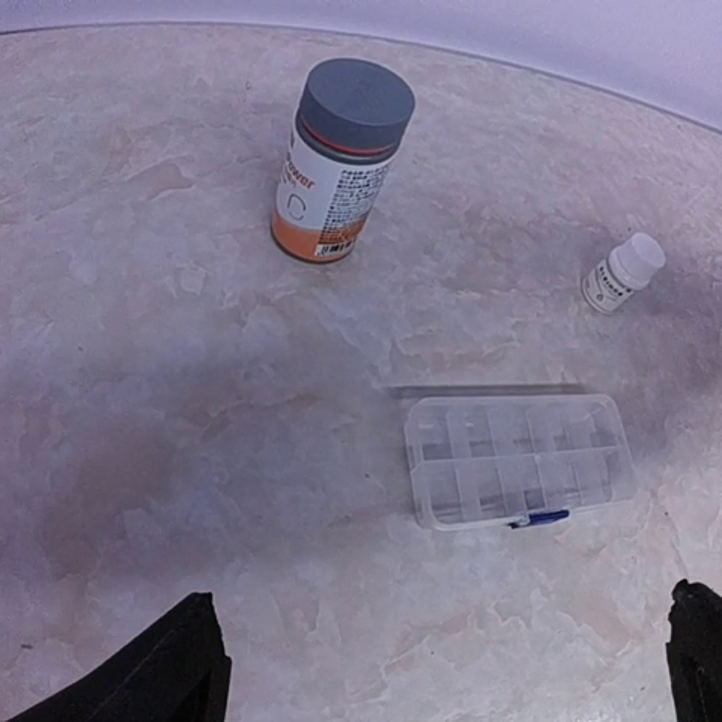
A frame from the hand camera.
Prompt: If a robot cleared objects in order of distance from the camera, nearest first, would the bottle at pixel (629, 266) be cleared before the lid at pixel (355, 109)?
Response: no

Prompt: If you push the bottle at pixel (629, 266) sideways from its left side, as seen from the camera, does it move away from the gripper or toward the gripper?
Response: away from the gripper

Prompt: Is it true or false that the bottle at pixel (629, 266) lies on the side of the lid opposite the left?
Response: true

